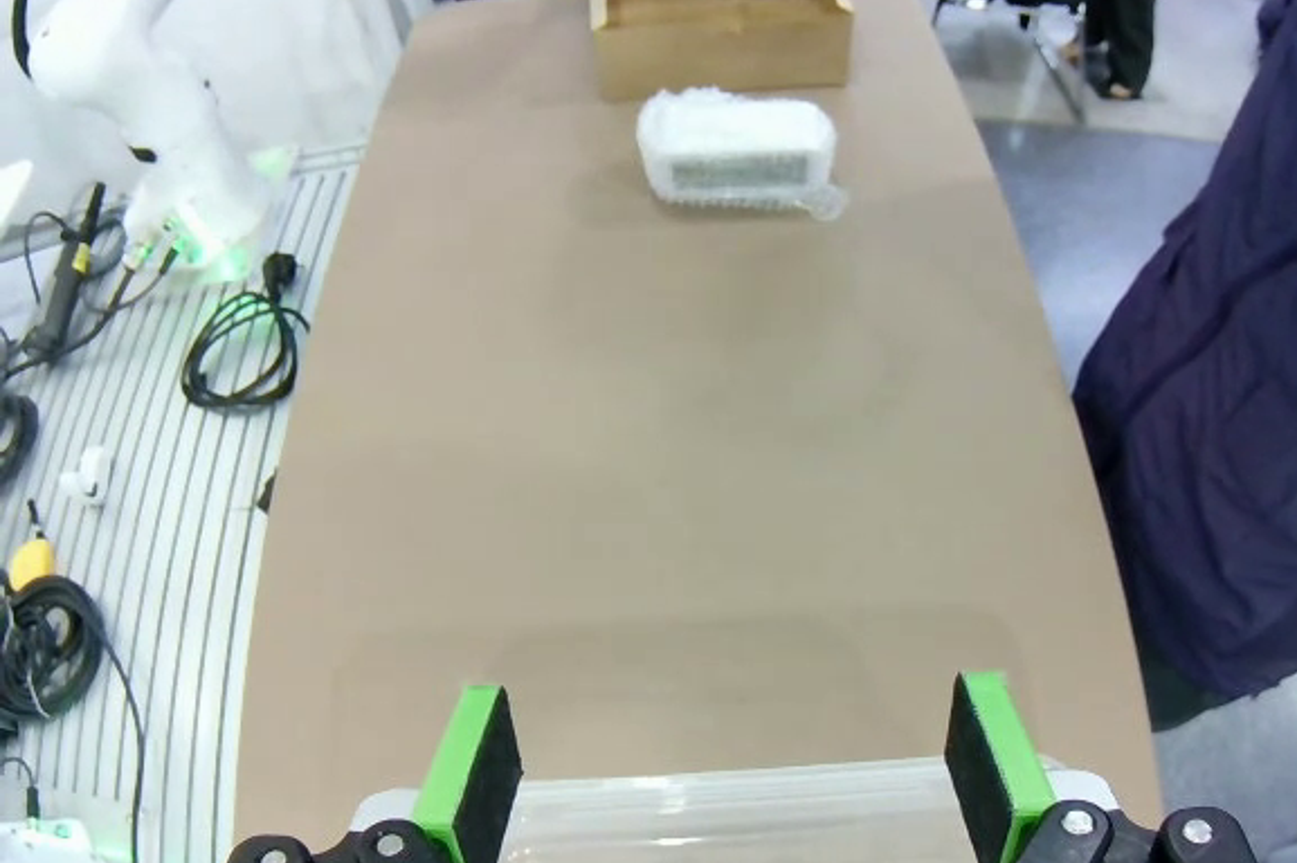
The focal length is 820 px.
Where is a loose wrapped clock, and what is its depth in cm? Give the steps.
Pixel: (736, 151)
Edge pixels: (637, 141), (834, 160)
Size in pixels = sqrt((834 - 637)^2 + (160 - 141)^2) = 198 px
Real size: about 15.5 cm
Depth = focal length * real size / size in pixels = 820 * 15.5 / 198 = 64.2 cm
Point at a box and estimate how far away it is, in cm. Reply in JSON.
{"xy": [720, 25], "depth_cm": 67.4}
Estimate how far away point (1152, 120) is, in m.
2.127
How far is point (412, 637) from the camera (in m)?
0.500
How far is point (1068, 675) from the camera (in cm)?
47.9
